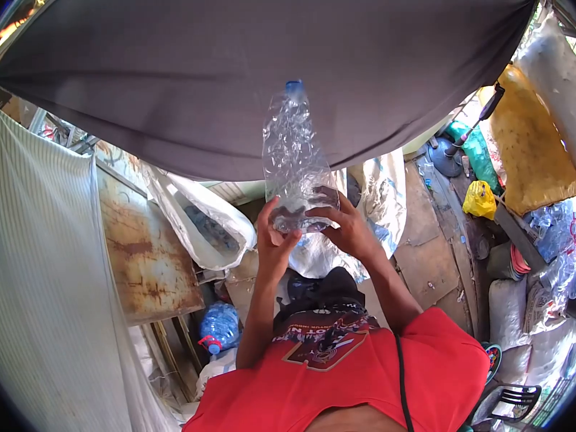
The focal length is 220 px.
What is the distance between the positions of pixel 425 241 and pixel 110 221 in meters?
1.883

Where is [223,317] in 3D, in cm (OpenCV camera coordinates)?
(-39.3, 62.8, 122.4)

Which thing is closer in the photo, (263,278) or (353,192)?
(263,278)

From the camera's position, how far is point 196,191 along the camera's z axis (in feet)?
2.925

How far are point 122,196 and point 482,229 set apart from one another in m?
2.574

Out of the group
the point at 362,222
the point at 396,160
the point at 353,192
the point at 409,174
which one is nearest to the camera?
the point at 362,222

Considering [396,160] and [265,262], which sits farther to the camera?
[396,160]

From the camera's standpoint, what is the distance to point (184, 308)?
3.233 ft

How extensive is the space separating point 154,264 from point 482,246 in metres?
2.272

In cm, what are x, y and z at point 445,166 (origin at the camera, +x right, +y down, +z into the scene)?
(138.0, -40.6, 154.0)

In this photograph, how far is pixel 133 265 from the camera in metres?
0.743

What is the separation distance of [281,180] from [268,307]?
23.8 centimetres

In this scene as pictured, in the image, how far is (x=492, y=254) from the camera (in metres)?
1.278

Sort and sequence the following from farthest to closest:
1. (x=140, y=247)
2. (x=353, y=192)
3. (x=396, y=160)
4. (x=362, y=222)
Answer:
(x=353, y=192), (x=396, y=160), (x=140, y=247), (x=362, y=222)

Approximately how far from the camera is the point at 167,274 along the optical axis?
0.979m

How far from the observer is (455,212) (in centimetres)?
149.5

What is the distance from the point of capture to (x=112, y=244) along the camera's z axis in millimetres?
650

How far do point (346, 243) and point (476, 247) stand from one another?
1.753m

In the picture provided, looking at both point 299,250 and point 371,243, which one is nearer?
point 371,243

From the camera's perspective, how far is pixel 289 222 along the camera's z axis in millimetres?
392

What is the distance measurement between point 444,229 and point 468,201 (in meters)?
0.351

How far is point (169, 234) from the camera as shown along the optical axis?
3.852 feet

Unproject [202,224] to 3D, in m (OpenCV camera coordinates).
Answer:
(-0.517, 0.056, 1.265)
